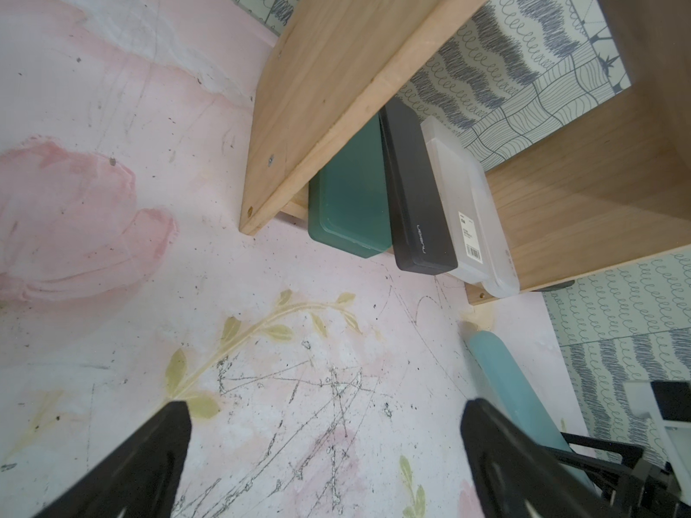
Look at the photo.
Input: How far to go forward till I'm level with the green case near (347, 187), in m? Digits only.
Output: 0.165
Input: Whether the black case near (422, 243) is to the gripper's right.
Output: Yes
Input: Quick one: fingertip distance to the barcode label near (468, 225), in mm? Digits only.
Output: 312
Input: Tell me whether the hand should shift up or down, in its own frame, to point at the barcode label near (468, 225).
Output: down
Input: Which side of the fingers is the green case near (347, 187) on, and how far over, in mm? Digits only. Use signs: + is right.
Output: 17
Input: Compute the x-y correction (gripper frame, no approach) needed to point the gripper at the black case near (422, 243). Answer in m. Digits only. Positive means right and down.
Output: [0.089, 0.027]
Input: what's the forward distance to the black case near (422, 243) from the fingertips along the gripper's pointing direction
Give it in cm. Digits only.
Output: 18.2
